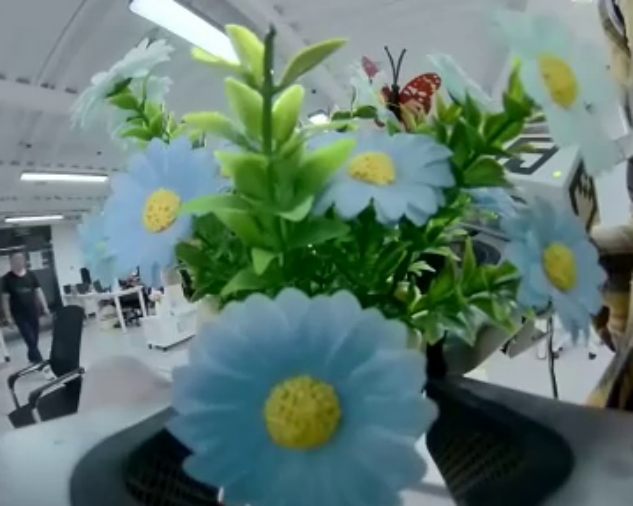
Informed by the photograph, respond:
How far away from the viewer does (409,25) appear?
2002 millimetres

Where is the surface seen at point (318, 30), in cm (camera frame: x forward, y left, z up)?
(204.9, -0.3, 206.9)

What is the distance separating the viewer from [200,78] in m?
2.454

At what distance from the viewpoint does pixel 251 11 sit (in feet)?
5.152

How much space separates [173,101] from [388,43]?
2.513m

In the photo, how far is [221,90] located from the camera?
2744 millimetres

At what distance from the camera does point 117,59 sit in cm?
183.1

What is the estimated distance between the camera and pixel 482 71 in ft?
8.651

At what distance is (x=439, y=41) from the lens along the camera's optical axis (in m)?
2.198

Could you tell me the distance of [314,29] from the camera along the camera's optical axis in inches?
79.91

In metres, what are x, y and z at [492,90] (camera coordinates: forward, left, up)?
(2.830, -2.348, 2.187)
